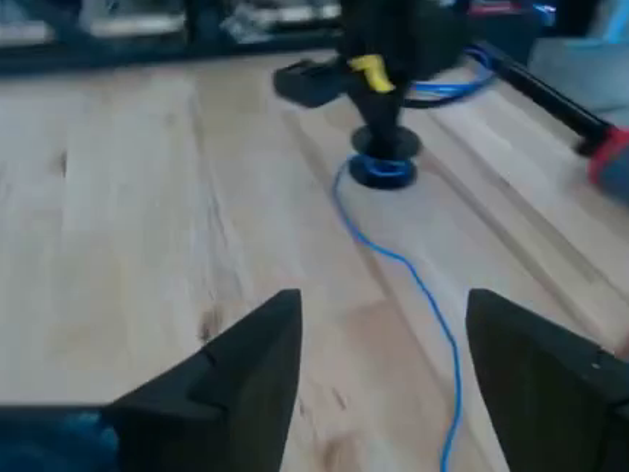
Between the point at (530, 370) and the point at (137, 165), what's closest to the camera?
The point at (530, 370).

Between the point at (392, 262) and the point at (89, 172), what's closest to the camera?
The point at (392, 262).

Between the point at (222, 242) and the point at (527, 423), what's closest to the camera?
The point at (527, 423).

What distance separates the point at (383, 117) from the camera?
0.401 m.

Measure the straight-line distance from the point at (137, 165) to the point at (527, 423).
0.475 m.

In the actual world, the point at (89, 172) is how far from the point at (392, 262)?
0.319 m.

